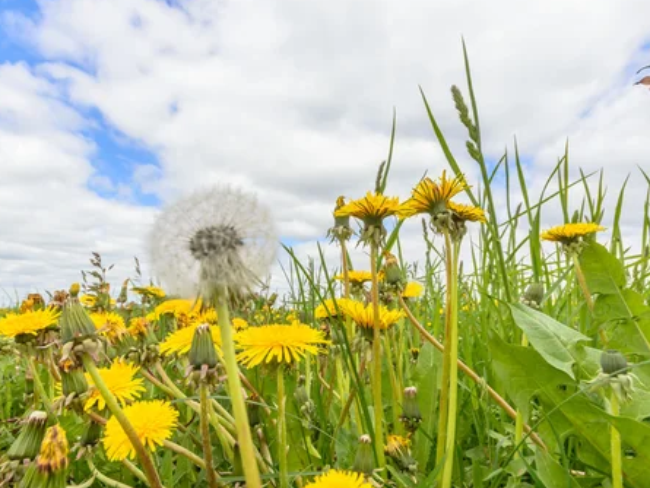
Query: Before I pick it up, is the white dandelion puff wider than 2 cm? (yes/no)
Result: yes
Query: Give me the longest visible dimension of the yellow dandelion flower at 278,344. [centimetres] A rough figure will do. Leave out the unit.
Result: 4
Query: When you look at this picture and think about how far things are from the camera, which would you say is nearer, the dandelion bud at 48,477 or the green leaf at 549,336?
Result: dandelion bud
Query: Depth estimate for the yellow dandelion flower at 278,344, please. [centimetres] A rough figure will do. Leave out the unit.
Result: 28
